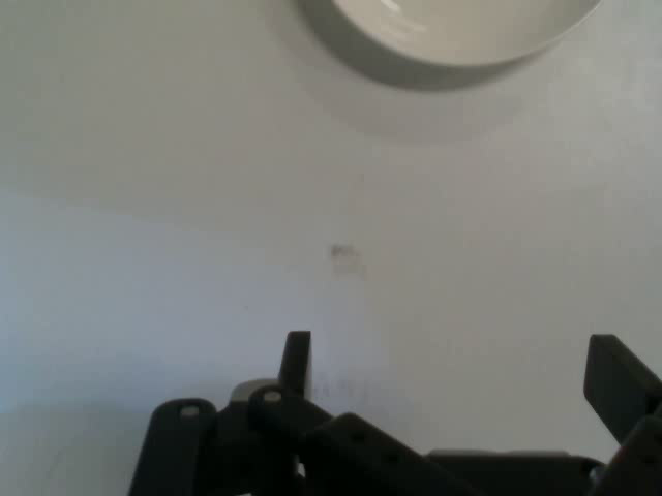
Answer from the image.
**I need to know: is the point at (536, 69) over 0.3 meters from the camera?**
yes

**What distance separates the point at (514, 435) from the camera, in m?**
0.360

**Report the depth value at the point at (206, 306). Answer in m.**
0.364

